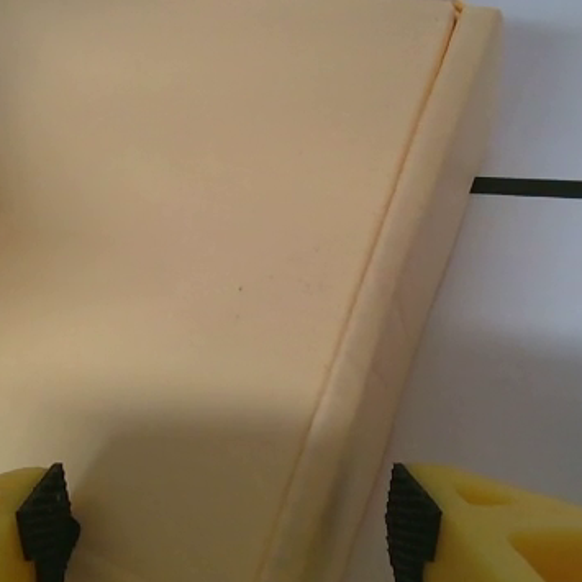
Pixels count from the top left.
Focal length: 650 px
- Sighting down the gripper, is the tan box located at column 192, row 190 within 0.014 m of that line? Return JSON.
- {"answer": false}
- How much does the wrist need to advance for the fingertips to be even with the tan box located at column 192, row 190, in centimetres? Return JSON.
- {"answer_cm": 3.7}
